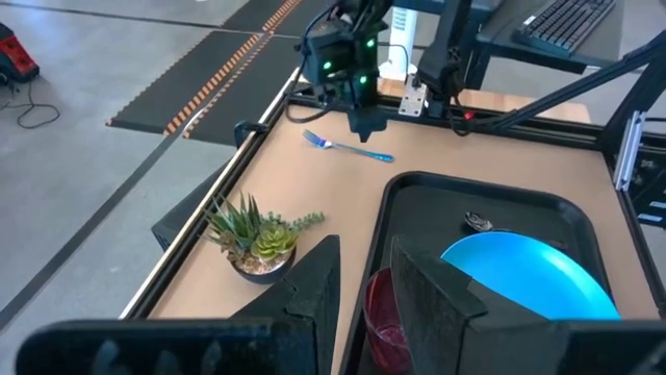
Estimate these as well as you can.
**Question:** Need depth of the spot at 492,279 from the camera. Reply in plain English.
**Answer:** The camera is 0.536m from the spot at 492,279.

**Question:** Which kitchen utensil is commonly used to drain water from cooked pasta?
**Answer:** A colander

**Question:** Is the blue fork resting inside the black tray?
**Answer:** No, it is not.

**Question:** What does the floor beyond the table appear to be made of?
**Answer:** The floor appears to be made of smooth concrete.

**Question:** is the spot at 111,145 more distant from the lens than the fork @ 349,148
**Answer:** yes

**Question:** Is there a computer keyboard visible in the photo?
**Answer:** Yes, a dark keyboard is visible near the upper right.

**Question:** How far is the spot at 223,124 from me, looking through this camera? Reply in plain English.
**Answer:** Maybe 2.467m.

